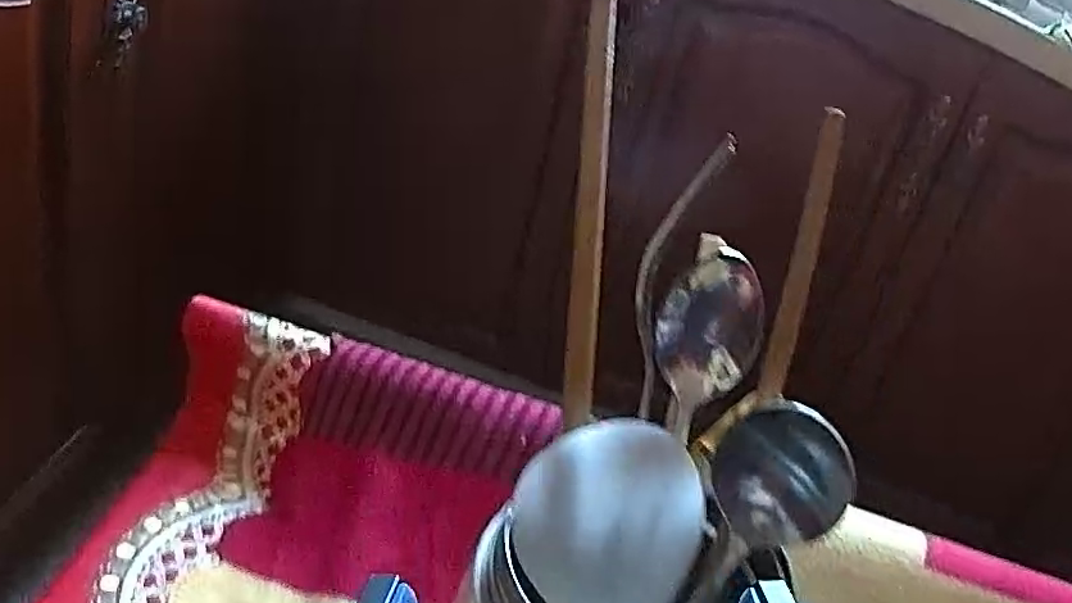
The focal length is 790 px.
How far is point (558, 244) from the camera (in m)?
1.035
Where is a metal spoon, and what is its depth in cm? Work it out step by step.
Location: (708, 322)
Endpoints: (669, 392), (751, 262)
Size in the image = sqrt((751 - 669)**2 + (392 - 262)**2) = 154 px
Actual size ~ 4.3 cm
Distance from the camera = focal length * actual size / size in the image = 790 * 4.3 / 154 = 22.1 cm
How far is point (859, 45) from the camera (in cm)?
78.0
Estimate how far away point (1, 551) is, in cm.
69.7
